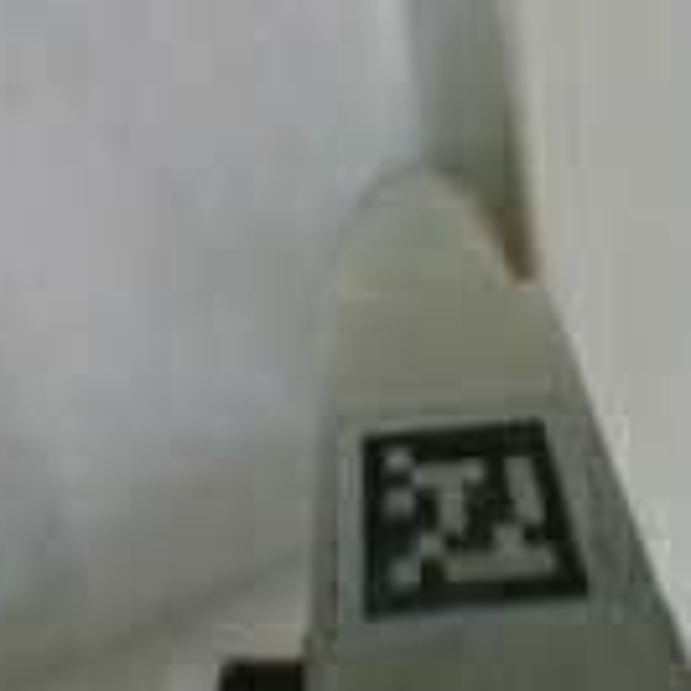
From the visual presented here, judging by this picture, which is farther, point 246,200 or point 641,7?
point 246,200

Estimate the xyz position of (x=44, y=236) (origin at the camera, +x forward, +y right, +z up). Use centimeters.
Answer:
(14.0, -4.9, 1.0)

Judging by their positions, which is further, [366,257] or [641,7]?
[366,257]

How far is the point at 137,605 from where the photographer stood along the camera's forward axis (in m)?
0.15

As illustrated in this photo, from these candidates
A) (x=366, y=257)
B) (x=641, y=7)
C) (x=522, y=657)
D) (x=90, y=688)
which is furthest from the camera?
(x=90, y=688)

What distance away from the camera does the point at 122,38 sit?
0.437 feet

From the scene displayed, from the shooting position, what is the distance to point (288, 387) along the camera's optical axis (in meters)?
0.14

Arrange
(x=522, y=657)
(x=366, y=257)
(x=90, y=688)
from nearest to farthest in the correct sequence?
(x=522, y=657) → (x=366, y=257) → (x=90, y=688)

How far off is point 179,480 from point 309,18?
0.170 feet

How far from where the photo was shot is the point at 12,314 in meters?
0.14

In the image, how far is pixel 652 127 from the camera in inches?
4.24

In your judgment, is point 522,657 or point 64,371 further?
point 64,371

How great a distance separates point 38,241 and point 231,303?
0.03 m

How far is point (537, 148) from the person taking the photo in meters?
0.11

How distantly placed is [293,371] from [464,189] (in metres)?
0.04

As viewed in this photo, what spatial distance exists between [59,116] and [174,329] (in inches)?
1.03

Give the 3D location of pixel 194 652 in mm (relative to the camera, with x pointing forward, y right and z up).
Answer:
(149, -26, -30)

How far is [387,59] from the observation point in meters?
0.13

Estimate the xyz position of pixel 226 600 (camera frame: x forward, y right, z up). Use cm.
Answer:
(15.3, -2.1, -2.6)

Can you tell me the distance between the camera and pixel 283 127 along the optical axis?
0.14 m

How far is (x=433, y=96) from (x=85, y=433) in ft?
0.22

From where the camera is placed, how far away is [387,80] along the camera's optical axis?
133mm

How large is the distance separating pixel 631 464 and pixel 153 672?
0.08m
